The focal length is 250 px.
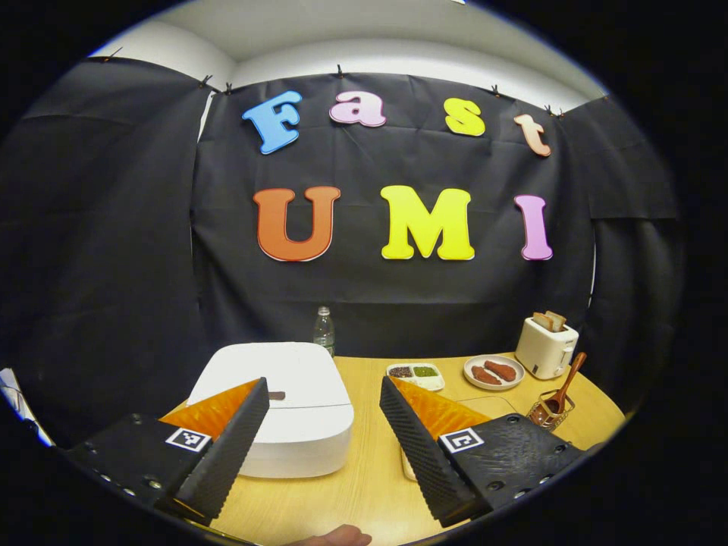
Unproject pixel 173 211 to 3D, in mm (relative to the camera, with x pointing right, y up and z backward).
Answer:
(-697, 269, -664)

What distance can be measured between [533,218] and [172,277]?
145.7cm

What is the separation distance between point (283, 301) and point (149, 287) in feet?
1.68

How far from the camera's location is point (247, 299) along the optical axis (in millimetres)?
830

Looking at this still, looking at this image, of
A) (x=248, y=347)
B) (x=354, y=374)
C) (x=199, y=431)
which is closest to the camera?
(x=199, y=431)

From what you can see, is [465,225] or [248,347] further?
[465,225]

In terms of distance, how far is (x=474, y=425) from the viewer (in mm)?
73

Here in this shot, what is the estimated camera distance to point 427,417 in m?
0.10

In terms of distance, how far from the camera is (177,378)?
65.3 centimetres

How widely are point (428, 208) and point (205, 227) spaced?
2.818ft

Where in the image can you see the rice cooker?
(287, 406)

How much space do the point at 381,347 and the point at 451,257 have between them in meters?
0.47

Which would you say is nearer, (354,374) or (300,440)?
(300,440)

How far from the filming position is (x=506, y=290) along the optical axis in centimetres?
86.2

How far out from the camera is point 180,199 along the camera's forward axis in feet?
2.25

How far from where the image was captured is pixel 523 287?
2.819 ft

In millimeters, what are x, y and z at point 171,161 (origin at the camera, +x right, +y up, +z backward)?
(-713, 494, -604)

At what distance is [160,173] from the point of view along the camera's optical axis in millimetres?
573
